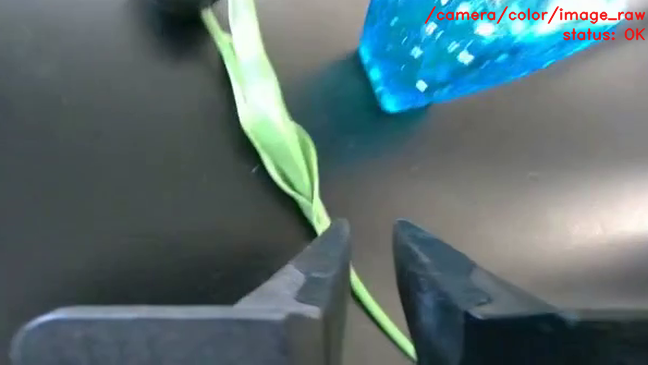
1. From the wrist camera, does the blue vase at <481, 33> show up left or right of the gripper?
right
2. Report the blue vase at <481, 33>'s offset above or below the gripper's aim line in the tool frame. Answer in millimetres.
up 59
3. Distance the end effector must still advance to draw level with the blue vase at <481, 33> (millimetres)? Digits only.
24
